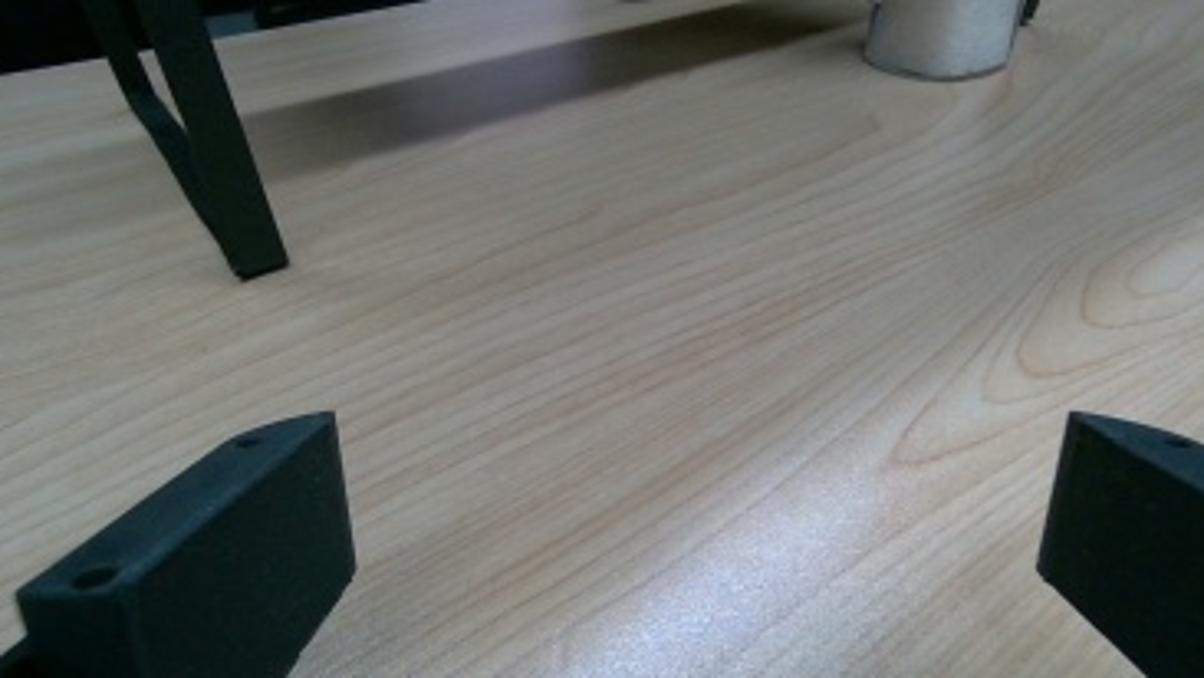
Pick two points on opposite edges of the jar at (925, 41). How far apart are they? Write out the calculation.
True span ≈ 8.5 cm
Opposite edges: (866, 41), (1011, 41)
Span in the image = 1011 − 866 = 145 px
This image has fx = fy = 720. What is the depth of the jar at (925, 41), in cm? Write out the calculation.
Distance from the camera = focal length × true span ÷ span in the image = 720 × 8.5 ÷ 145 = 42.2 cm
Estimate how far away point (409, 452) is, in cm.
20.6
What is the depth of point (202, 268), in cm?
29.0
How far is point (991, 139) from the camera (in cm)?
36.2
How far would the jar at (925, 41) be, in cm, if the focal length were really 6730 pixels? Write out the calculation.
Distance from the camera = focal length × true span ÷ span in the image = 6730 × 8.5 ÷ 145 = 394.5 cm
